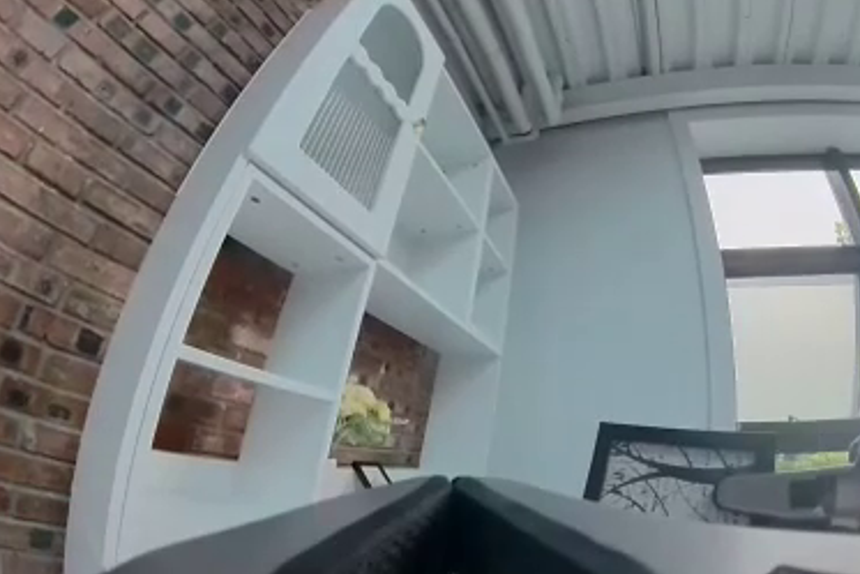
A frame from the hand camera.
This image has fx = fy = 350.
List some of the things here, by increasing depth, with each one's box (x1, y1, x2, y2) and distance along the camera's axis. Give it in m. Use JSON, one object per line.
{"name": "black framed picture", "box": [583, 422, 777, 526], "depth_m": 0.233}
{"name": "yellow flower bouquet", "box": [334, 383, 392, 447], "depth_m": 0.719}
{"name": "small dark photo frame", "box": [350, 461, 392, 489], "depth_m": 0.861}

